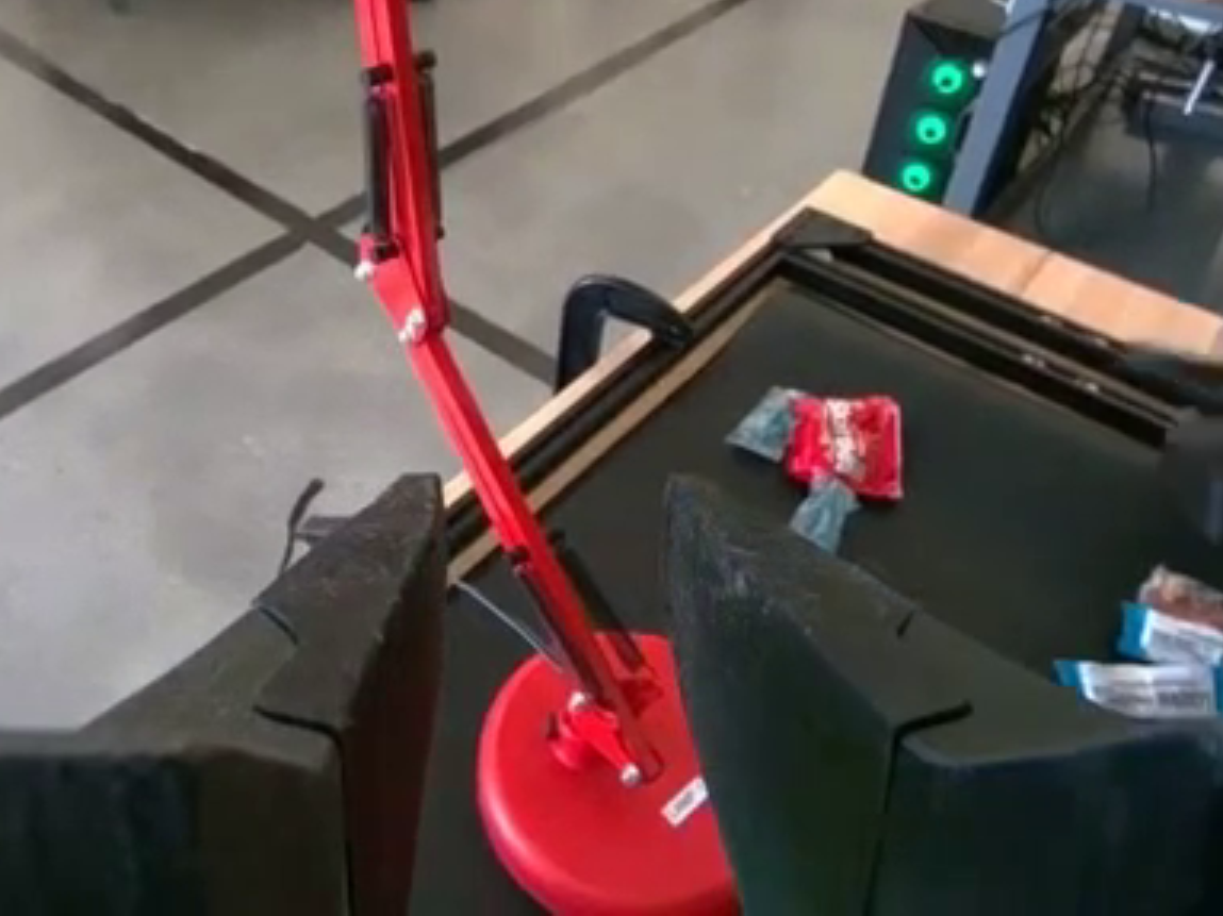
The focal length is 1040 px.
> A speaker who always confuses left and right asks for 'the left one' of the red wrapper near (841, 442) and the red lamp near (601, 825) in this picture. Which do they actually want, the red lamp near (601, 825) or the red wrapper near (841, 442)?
The red wrapper.
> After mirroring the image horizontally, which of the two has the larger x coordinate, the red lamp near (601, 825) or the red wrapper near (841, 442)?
The red lamp.
